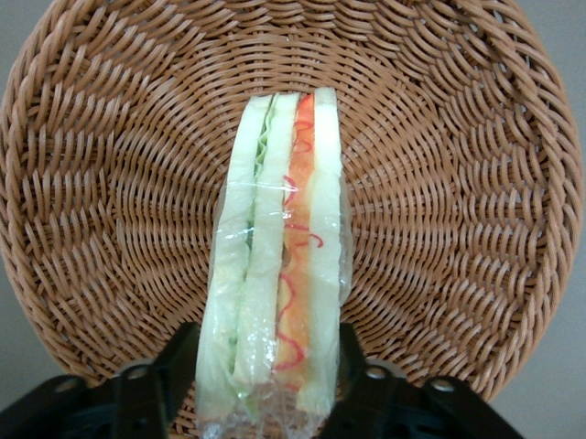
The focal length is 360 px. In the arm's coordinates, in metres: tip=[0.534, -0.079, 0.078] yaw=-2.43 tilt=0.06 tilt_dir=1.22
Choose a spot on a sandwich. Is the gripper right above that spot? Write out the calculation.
Sandwich: pixel (275, 293)
Where the gripper would land: (269, 337)
Offset right in the picture ≈ 0.007 m
Offset up in the picture ≈ 0.035 m
Picture right, in the arm's axes = (cos(yaw), sin(yaw)) = (cos(-2.43), sin(-2.43)) = (-0.757, -0.653)
Picture up, in the arm's axes = (-sin(yaw), cos(yaw)) = (0.653, -0.757)
Move = offset right × picture right + offset up × picture up = 0.007 × (-0.757, -0.653) + 0.035 × (0.653, -0.757) = (0.018, -0.031) m
Target = tip + move = (0.534, -0.079) + (0.018, -0.031) = (0.552, -0.110) m
Length of the move = √(0.018² + (-0.031)²) = 0.036 m
Lined up (within 0.02 m)? 0.036 ≥ 0.02, so no
